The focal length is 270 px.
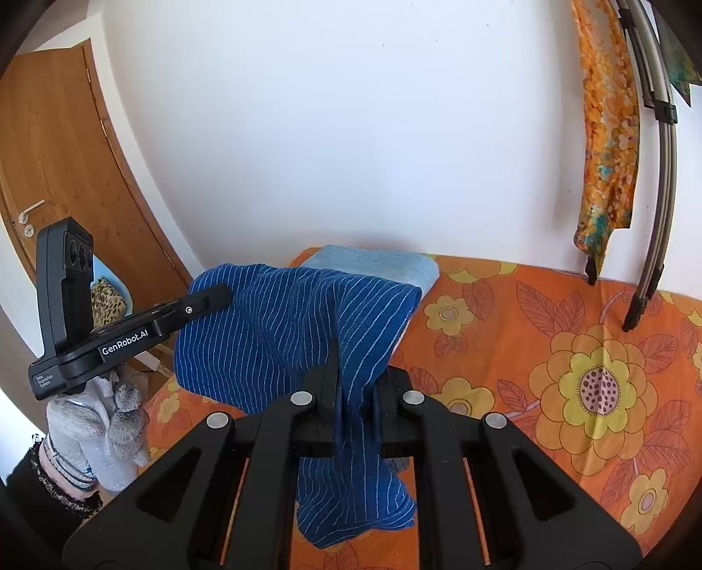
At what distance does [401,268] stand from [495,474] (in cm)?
33.1

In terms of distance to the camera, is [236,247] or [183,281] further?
[183,281]

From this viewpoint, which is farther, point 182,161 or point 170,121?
point 182,161

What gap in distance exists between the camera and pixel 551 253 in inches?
12.10

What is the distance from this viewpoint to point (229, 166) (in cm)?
63.1

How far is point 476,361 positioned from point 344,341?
0.736 ft

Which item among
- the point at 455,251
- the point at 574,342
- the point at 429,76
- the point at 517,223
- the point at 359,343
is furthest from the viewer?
the point at 455,251

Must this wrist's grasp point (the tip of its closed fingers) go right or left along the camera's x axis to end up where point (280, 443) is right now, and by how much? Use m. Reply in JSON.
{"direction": "left", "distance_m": 0.019}

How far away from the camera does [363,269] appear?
1.345 feet

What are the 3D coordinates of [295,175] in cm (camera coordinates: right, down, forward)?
(-11.6, -20.6, 51.4)

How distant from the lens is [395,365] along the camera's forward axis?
0.300m

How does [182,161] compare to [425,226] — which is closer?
[425,226]

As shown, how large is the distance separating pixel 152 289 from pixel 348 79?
1.518 m

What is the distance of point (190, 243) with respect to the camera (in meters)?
1.397

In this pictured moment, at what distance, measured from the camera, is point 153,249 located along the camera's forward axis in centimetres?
127.0

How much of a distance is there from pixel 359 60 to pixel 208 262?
138.2 centimetres

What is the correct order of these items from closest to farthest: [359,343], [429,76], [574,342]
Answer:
1. [359,343]
2. [574,342]
3. [429,76]

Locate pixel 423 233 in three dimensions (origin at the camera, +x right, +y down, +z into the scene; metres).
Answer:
(0.115, -0.069, 0.428)

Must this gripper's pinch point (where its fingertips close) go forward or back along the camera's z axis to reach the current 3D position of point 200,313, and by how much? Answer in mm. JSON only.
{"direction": "forward", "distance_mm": 47}

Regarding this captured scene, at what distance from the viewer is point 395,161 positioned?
0.370m

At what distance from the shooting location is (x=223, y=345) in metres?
0.173

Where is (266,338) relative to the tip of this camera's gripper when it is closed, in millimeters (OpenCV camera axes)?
(-54, 2, 28)

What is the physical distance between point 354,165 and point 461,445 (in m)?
0.425

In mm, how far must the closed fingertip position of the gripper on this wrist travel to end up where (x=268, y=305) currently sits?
68

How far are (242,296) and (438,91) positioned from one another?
31.5cm

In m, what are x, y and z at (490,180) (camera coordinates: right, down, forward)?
(0.180, -0.125, 0.304)

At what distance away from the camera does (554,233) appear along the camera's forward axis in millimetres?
288
